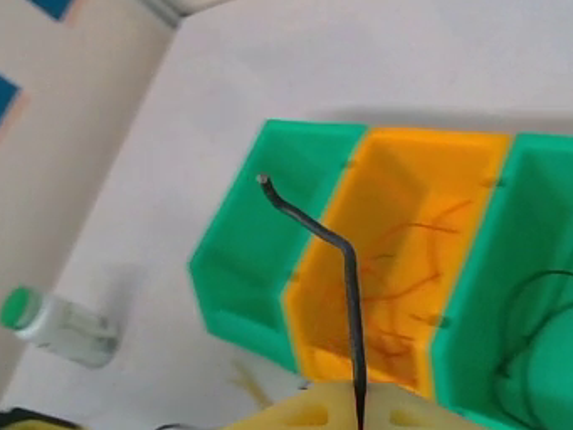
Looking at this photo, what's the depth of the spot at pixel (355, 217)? It's about 46.6 centimetres away.
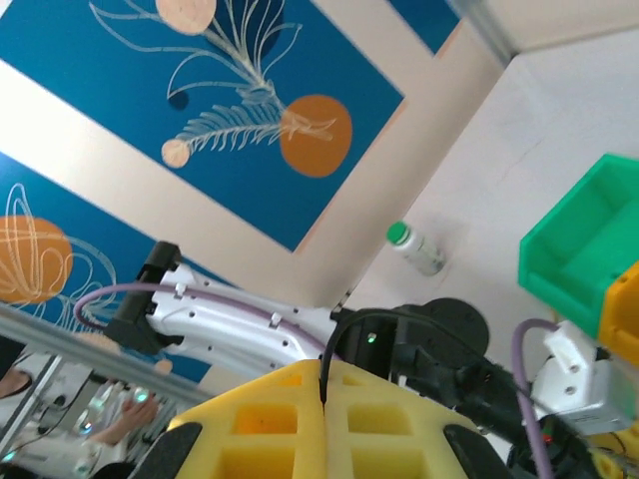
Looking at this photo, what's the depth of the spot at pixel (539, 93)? It's about 71.8 centimetres away.
